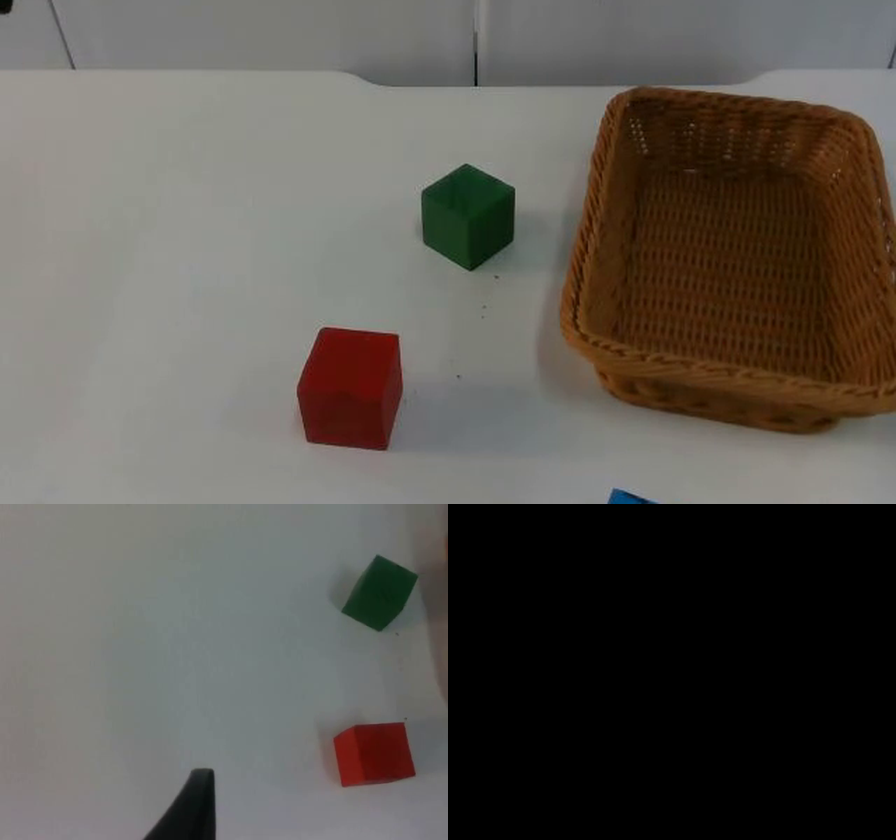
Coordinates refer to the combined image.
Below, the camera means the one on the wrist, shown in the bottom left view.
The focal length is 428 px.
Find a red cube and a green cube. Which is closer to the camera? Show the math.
Red cube: at (372, 753), depth ~ 38.1 cm
Green cube: at (379, 591), depth ~ 44.3 cm
Depths: 38.1 < 44.3
Closer to the camera: red cube
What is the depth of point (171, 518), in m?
0.508
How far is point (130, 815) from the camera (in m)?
0.386
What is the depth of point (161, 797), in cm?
39.5
